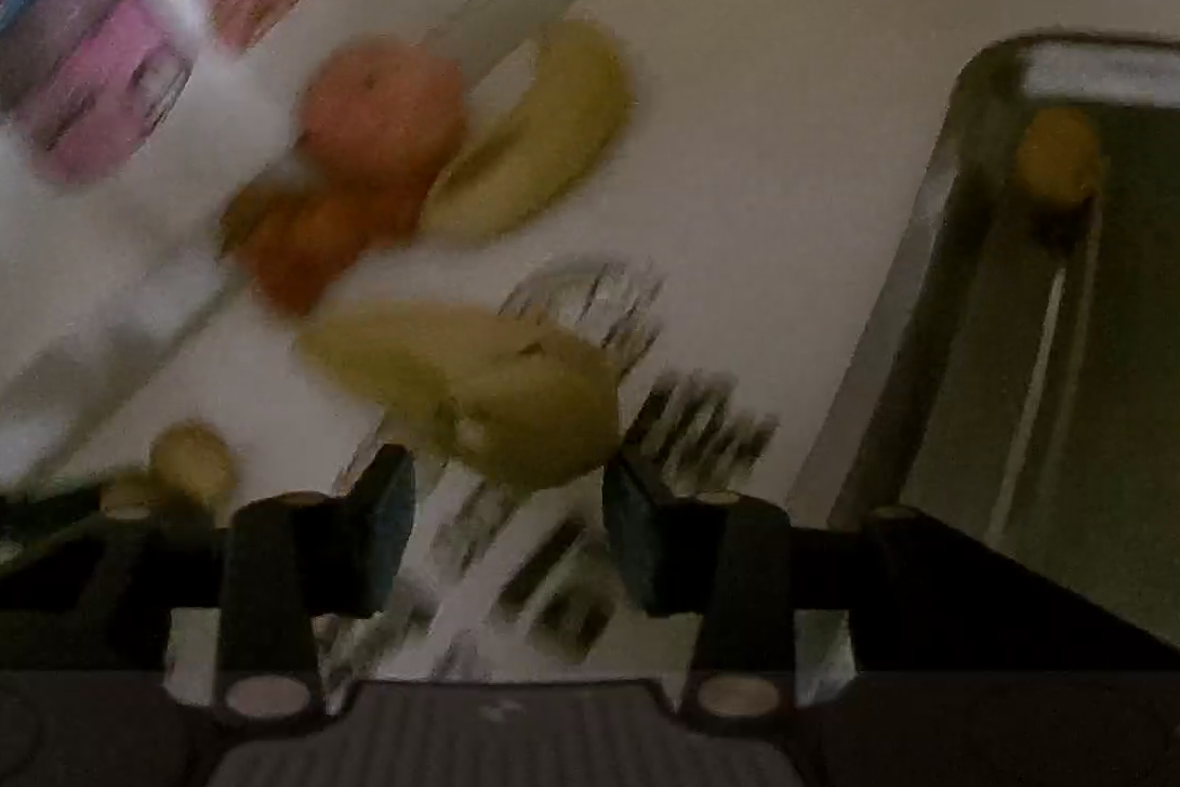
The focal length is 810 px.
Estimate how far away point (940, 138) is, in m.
0.221
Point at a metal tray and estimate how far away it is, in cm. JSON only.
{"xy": [1130, 396], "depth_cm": 14.6}
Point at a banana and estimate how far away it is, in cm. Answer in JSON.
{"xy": [529, 157], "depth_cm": 27.4}
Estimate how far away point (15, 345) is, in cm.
26.6
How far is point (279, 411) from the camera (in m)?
0.264
